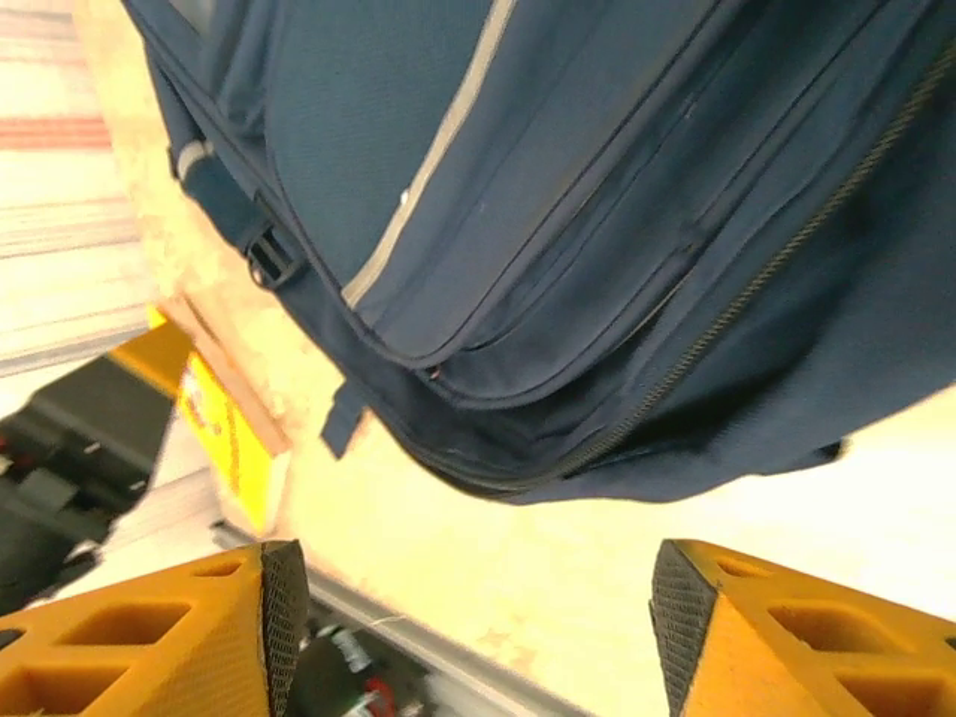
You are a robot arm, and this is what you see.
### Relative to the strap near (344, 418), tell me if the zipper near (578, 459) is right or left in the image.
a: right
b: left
a

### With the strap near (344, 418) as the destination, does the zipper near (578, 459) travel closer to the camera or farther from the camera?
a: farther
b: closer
a

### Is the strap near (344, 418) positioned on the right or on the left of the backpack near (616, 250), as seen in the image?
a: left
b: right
a

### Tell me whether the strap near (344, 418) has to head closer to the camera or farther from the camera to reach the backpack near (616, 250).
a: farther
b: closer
b

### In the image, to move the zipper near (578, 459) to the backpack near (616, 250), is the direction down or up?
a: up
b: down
a

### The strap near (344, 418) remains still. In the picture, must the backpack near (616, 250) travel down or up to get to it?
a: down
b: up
a

